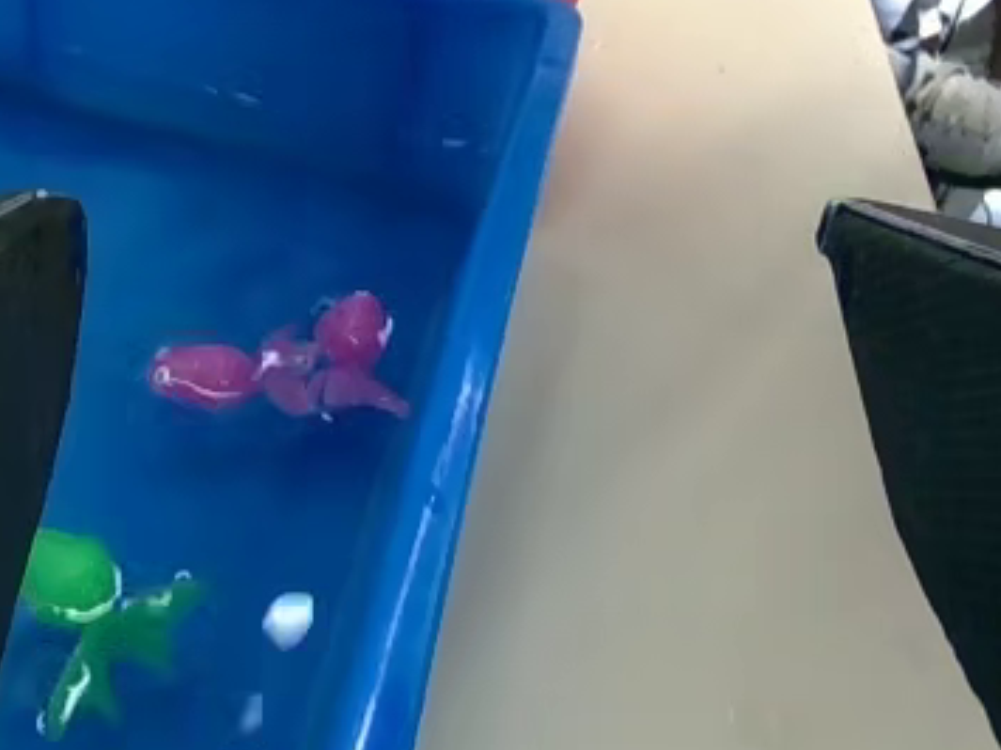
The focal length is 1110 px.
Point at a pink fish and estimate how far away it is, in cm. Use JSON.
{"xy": [212, 376], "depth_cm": 24.2}
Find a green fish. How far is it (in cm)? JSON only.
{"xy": [74, 579], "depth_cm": 19.6}
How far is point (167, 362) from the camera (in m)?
0.246
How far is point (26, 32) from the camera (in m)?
0.309
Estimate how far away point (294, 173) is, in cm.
31.4
